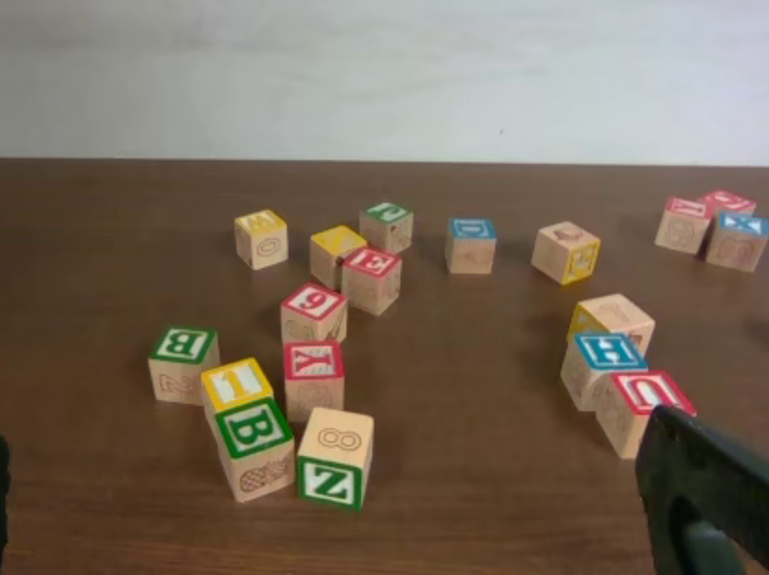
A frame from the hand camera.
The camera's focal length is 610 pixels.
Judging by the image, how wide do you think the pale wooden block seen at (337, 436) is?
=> around 32 mm
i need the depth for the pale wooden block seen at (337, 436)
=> around 274 mm
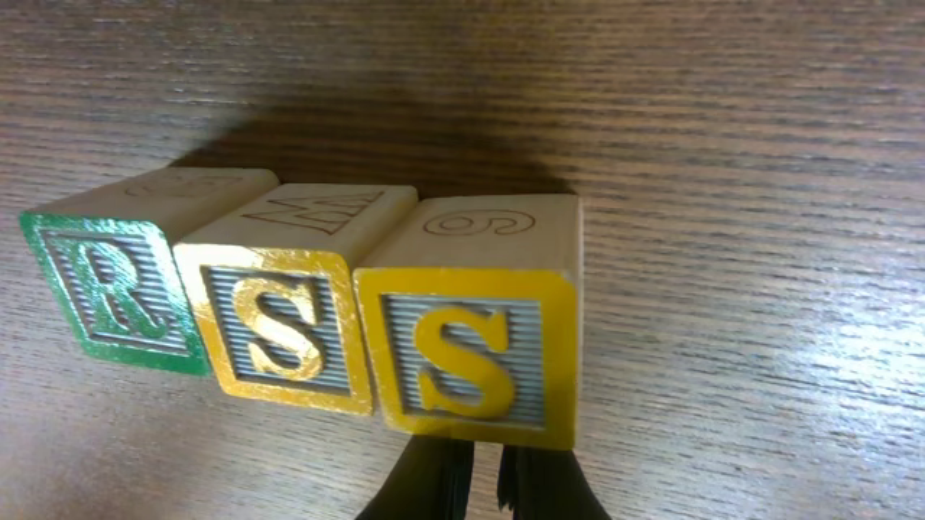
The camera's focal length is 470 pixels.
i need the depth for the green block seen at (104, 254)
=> around 76 mm
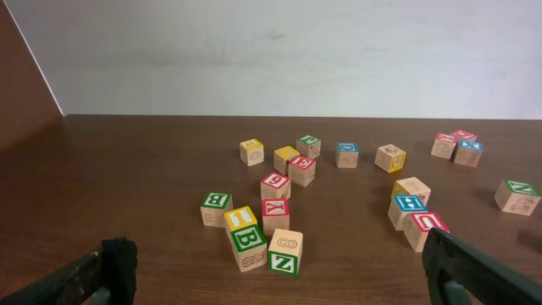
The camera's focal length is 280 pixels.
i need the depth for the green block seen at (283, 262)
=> around 269 mm
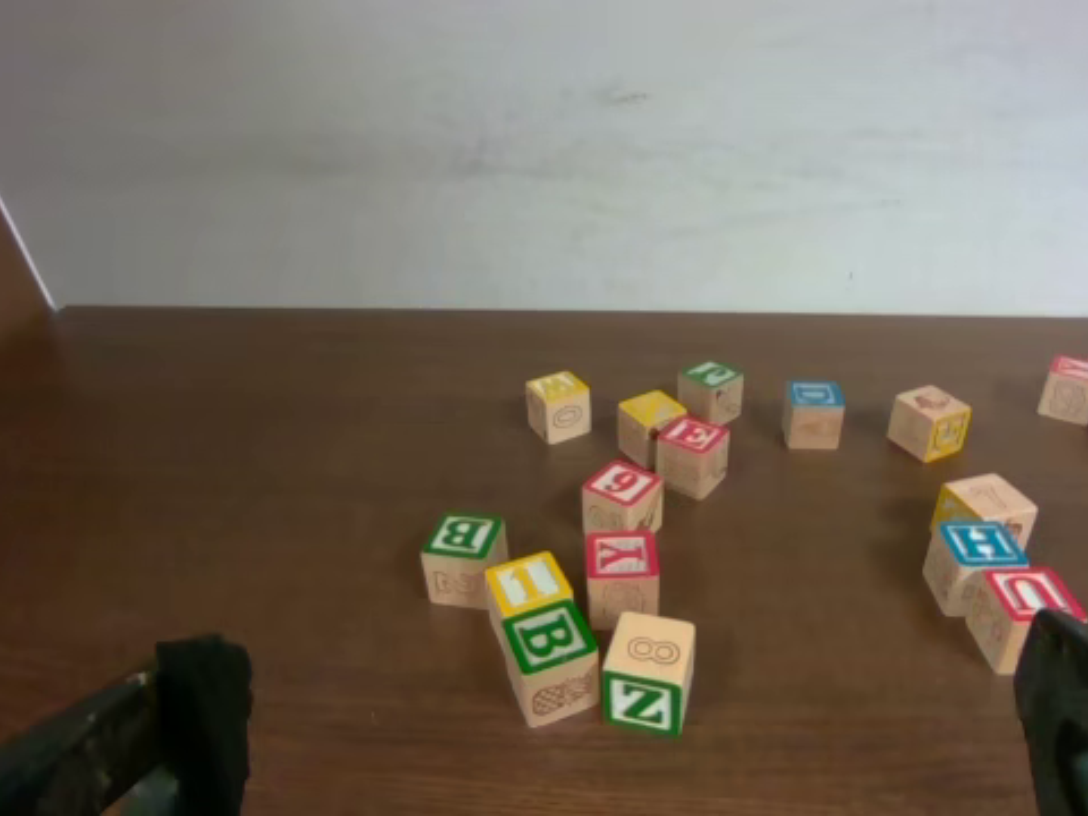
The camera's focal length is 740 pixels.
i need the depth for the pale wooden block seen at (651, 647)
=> around 274 mm
